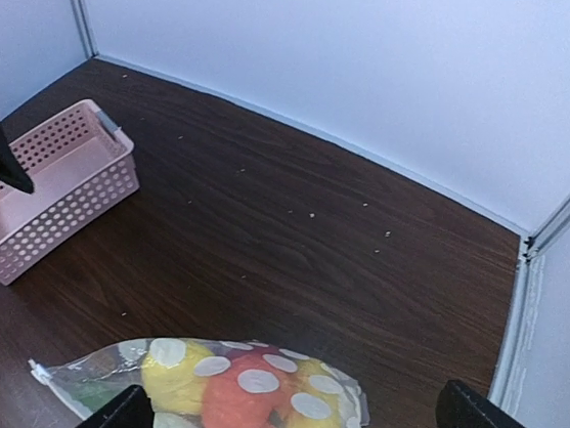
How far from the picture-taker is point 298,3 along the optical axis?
0.481 metres

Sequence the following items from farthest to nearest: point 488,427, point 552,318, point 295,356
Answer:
point 552,318, point 295,356, point 488,427

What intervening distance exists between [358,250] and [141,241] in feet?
0.992

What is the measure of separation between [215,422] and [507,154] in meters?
0.524

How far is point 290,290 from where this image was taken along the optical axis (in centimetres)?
42.7

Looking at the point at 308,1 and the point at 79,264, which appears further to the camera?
the point at 308,1

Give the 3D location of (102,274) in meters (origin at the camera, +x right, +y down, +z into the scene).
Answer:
(-0.248, 0.081, 0.423)

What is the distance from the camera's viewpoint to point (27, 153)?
49.3 cm

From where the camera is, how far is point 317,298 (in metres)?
0.421

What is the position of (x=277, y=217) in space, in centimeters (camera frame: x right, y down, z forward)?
(-1.0, 0.5, 49.5)

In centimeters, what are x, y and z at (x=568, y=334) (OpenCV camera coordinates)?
(35.7, 14.9, 31.6)

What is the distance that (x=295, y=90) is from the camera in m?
0.600

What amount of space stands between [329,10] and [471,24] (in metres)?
0.212

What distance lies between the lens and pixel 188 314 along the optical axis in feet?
1.310

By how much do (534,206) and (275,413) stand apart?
1.704ft

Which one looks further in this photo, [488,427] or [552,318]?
[552,318]

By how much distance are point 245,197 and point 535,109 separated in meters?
0.450

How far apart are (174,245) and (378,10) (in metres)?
0.439

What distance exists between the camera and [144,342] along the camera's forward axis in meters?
0.256

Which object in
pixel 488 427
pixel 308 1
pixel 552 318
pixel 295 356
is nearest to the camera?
pixel 488 427

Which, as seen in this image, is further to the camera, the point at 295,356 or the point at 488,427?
the point at 295,356

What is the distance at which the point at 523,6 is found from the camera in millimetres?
310

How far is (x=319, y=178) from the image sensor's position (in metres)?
0.545
